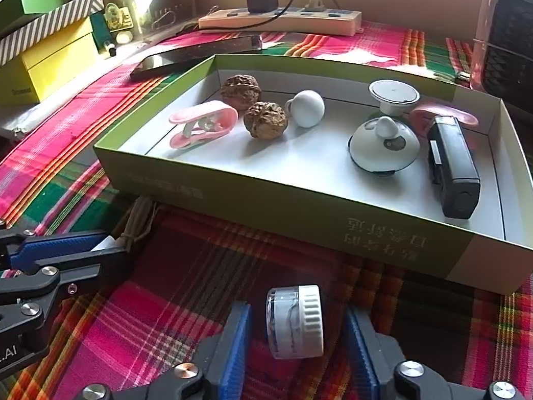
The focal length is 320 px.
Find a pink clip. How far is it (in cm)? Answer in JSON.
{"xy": [210, 120], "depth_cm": 19.9}
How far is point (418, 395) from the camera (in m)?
0.067
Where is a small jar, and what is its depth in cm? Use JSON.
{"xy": [292, 309], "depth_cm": 10.5}
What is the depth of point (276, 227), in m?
0.145
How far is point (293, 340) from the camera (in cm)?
10.3
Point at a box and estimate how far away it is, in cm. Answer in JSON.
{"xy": [247, 189], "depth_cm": 13.2}
